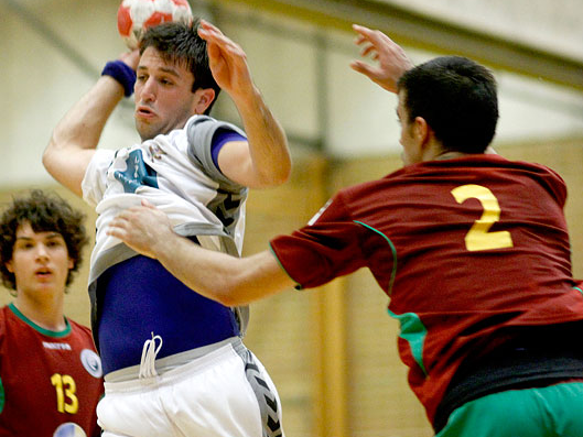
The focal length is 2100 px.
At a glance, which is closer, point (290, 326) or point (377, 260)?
point (377, 260)

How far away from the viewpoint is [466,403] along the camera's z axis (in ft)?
16.6

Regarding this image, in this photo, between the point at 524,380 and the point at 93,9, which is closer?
the point at 524,380

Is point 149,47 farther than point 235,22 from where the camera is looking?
No

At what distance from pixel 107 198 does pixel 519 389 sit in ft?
6.01

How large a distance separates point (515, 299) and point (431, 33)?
506 inches

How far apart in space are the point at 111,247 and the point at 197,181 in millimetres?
330

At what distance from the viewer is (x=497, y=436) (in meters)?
4.94

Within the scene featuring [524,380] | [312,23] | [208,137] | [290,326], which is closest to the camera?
[524,380]

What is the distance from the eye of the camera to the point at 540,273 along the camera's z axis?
5245mm

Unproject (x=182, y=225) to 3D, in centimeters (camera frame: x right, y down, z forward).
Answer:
(-32, 2, 615)

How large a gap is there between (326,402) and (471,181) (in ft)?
57.0

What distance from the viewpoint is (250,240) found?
20.9 m

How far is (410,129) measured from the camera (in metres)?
5.60

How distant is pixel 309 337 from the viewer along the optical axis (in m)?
22.5

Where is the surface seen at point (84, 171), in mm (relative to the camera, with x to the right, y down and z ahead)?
(-682, -156, 6897)

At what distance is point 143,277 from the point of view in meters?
6.22

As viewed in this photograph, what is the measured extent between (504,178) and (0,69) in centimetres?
1221

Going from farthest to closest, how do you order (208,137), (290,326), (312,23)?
(290,326), (312,23), (208,137)

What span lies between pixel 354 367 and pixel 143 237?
17.1 metres

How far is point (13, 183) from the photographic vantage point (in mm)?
17202

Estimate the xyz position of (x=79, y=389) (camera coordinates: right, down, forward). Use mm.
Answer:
(-828, 669, 8201)

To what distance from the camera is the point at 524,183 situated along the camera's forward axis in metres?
5.48
